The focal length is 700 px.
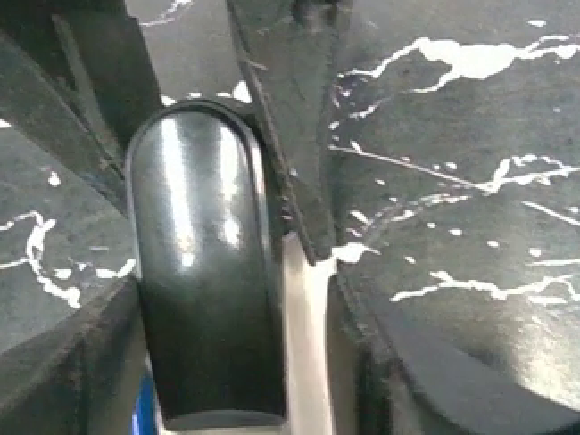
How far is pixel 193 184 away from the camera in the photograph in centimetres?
13.1

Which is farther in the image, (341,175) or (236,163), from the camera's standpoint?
(341,175)

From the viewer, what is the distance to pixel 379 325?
0.357 ft

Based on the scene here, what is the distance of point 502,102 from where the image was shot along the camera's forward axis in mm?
205

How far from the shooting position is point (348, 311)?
115mm

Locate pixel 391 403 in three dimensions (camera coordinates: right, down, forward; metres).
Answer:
(0.011, 0.021, 0.078)

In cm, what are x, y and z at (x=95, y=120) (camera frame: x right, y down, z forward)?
(-3.6, -1.8, 13.0)

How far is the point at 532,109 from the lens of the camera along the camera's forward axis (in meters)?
0.202

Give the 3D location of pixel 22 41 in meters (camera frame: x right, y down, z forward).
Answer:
(-0.042, -0.028, 0.110)

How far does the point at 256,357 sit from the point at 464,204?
0.306 ft

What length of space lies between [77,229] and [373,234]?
0.095 metres

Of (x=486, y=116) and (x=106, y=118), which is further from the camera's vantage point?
(x=486, y=116)

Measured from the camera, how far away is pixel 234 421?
13.5 cm

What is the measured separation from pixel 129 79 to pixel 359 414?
9.6 centimetres

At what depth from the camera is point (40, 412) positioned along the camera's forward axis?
0.074m

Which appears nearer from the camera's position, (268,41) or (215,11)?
(268,41)

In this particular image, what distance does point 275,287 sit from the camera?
132 millimetres

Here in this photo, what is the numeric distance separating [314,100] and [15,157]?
148mm

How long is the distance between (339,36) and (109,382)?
6.5cm

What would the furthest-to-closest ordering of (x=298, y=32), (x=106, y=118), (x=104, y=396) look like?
(x=106, y=118), (x=298, y=32), (x=104, y=396)

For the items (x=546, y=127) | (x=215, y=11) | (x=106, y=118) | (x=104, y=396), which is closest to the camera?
(x=104, y=396)

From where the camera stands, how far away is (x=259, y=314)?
0.430ft

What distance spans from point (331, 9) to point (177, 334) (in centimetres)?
6.5
